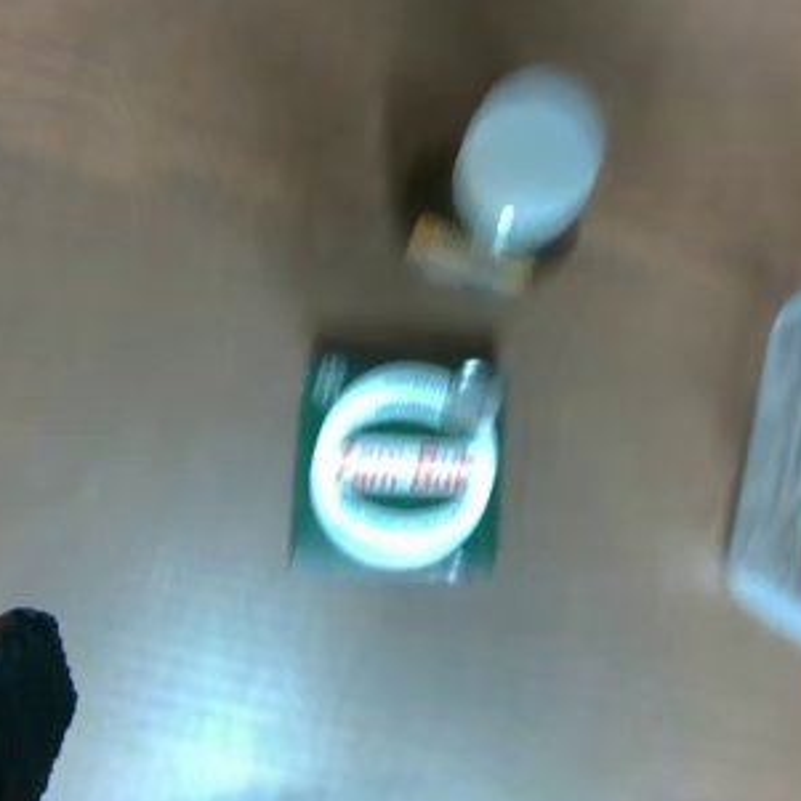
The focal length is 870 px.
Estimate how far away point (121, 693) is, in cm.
27.8
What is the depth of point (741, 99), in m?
0.316
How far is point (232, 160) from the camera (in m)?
0.290
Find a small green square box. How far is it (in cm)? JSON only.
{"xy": [400, 448], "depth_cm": 26.8}
